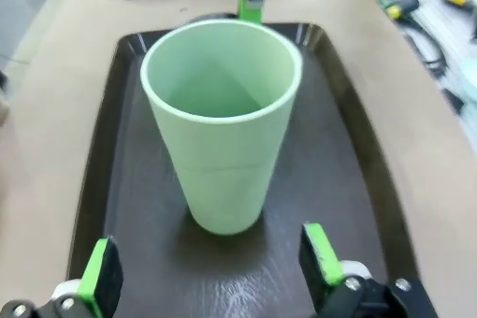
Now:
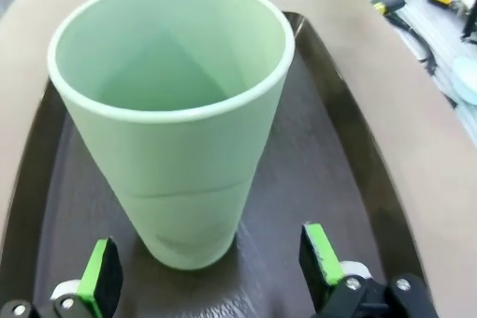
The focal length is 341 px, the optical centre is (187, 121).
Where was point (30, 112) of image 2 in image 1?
[88, 112]
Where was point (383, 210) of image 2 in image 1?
[380, 192]
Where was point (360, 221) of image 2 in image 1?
[362, 201]
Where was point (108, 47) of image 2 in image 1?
[174, 70]
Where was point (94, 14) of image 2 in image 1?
[166, 48]
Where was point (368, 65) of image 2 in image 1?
[377, 70]
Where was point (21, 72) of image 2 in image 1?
[75, 77]
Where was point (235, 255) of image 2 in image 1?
[262, 224]
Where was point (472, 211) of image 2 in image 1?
[462, 197]
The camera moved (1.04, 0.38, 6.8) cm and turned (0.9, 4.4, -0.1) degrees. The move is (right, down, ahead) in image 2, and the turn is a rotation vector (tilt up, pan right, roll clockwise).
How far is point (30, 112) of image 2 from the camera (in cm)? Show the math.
Match in image 1: (88, 112)
Lens distortion: too large to triangulate
Estimated depth: about 32.8 cm
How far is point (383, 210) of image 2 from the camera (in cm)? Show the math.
Match in image 1: (380, 192)
Lens distortion: too large to triangulate
Estimated depth: about 22.2 cm
